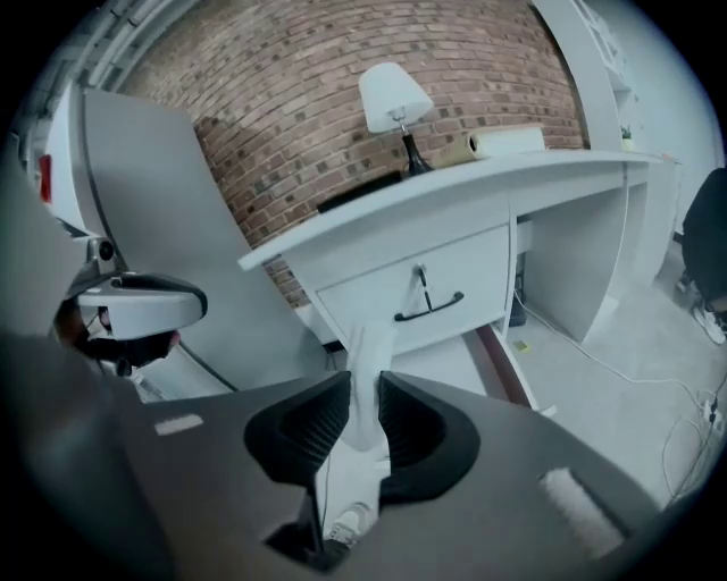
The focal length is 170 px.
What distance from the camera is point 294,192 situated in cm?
61.9

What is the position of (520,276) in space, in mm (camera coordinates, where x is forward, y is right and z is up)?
(711, 794, 66)

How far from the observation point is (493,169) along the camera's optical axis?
119mm

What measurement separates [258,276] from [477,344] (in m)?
0.839

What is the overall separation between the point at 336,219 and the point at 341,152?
2.024ft

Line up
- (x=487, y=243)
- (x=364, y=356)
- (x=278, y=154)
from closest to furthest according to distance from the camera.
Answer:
(x=364, y=356) < (x=487, y=243) < (x=278, y=154)

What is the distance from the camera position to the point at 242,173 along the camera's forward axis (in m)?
0.549

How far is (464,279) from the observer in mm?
249

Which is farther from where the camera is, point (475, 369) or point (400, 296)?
point (475, 369)

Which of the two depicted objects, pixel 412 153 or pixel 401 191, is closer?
pixel 401 191

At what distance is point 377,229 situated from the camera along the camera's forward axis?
0.201 meters

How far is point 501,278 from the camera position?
251 mm

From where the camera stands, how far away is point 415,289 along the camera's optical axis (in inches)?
10.03

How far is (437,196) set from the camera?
0.182 metres

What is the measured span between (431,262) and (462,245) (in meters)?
0.052

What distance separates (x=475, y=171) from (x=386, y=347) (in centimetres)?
17.0

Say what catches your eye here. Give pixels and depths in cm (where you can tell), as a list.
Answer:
- desk drawer (454, 274): 24.3 cm
- dark handle (428, 310)
- lamp (397, 101)

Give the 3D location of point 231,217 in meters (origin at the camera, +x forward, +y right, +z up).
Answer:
(0.575, -0.571, 0.301)
